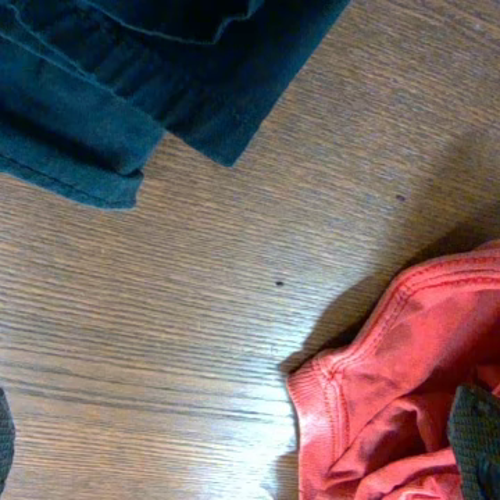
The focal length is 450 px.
Distance the end effector must still advance to draw level with the wrinkled orange cloth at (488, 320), in centimetres? Round it. Return JSON.
Answer: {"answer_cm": 7}
Looking at the image, how far left or right of the fingertips is the navy garment at (40, 88), in centimetres? Round it. Return JSON. Positive means right.
Answer: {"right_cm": -4}
From the jaws, how far left or right is the wrinkled orange cloth, in centimetres? Round it. Return JSON. Count right as positive.
Answer: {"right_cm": 10}
